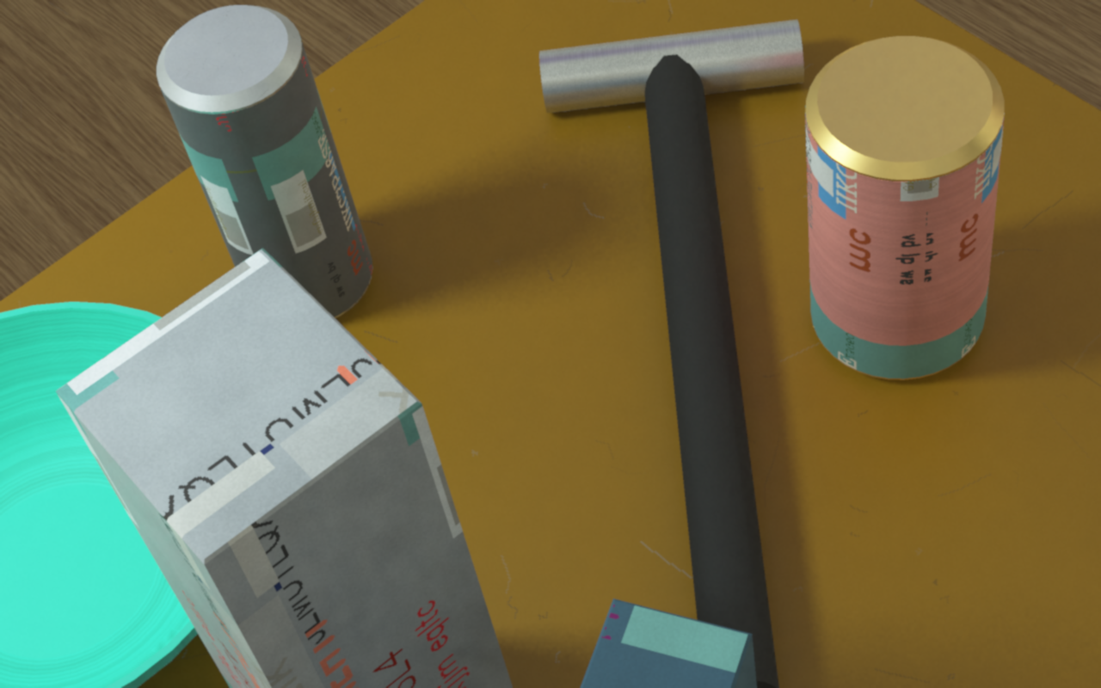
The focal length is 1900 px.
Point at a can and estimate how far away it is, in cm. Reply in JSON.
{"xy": [901, 204], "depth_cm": 63.1}
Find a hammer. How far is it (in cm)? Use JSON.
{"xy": [697, 283], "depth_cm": 72.4}
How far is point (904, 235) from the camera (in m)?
0.643
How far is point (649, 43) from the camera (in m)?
0.801
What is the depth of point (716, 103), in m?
0.812
